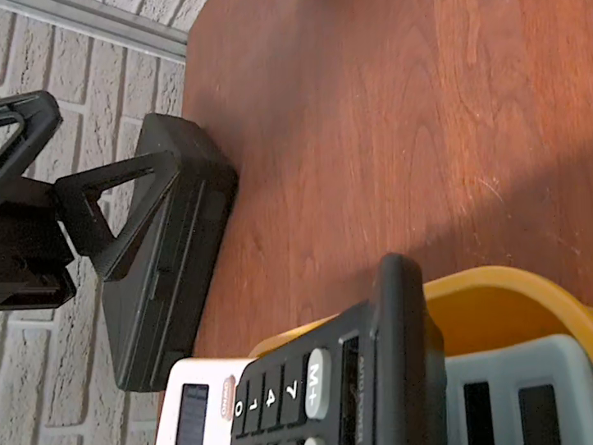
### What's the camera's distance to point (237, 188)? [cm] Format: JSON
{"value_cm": 55}

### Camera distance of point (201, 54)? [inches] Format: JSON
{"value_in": 29}

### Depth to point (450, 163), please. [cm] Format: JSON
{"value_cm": 27}

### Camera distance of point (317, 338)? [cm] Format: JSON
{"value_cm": 17}

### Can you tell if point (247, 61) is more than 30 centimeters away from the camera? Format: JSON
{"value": true}

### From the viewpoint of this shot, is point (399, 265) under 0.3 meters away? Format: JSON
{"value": true}

